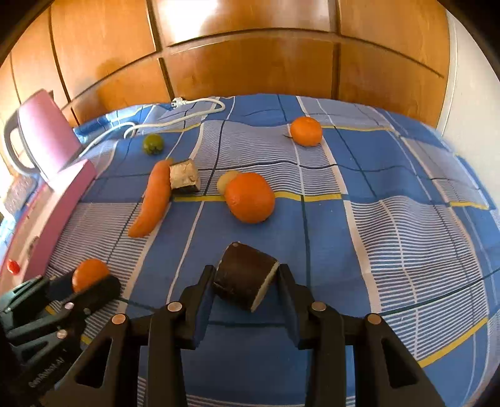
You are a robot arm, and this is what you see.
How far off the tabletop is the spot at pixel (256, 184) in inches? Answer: Approx. 1.2 inches.
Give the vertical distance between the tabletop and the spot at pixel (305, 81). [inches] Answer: Approx. 1.3 inches.
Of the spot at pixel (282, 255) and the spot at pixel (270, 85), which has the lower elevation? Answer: The spot at pixel (282, 255).
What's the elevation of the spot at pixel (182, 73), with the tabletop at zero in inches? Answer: Approx. 3.1 inches.
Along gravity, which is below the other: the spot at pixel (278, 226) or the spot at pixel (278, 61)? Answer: The spot at pixel (278, 226).
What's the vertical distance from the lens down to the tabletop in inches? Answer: Approx. 4.9 inches.
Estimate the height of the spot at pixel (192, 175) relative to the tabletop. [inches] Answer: Approx. 0.7 inches.
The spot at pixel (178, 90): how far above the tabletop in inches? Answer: Approx. 1.4 inches.
